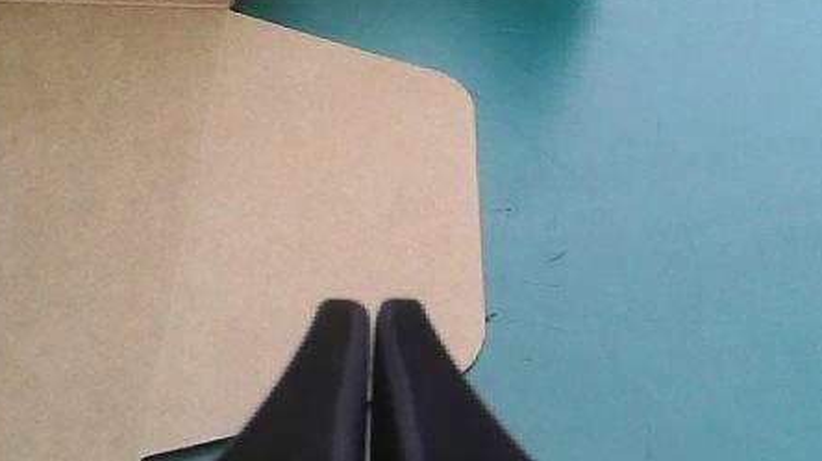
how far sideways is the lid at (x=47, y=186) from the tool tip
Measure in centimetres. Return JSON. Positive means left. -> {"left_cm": 10.7}
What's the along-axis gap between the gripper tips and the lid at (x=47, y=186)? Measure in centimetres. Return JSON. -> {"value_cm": 17.9}
